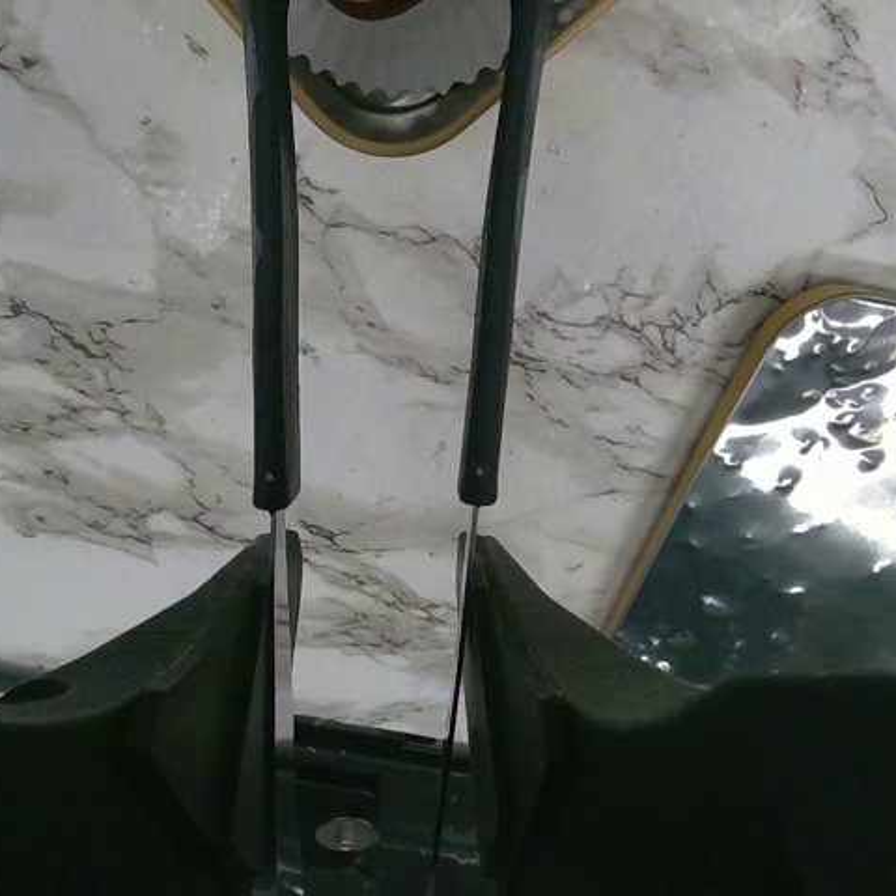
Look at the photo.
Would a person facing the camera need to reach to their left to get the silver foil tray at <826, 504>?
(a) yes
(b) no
(a) yes
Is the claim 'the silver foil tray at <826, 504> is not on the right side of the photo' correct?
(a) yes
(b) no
(b) no
